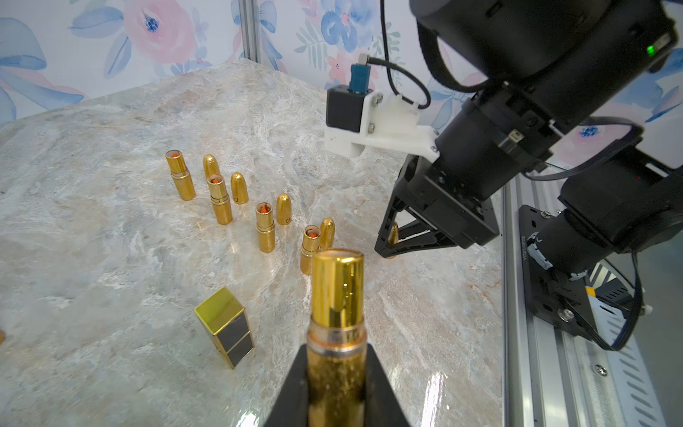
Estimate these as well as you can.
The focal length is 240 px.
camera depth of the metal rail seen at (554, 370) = 9.4 in
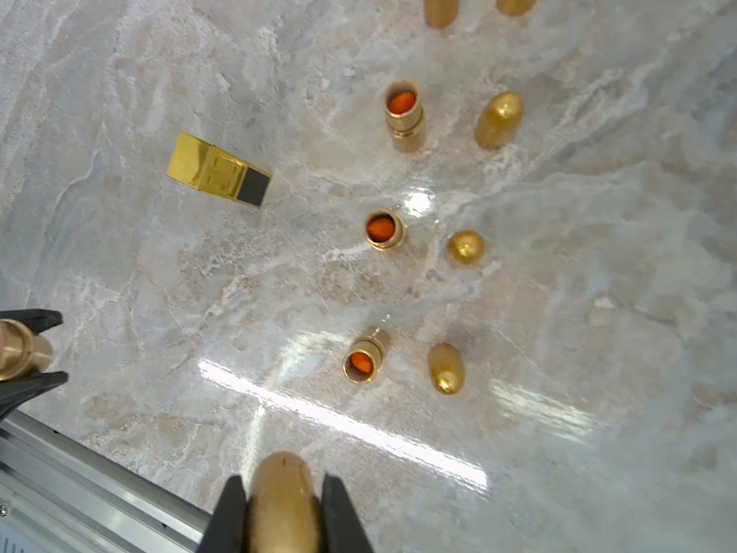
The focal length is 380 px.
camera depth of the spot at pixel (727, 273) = 8.7 in
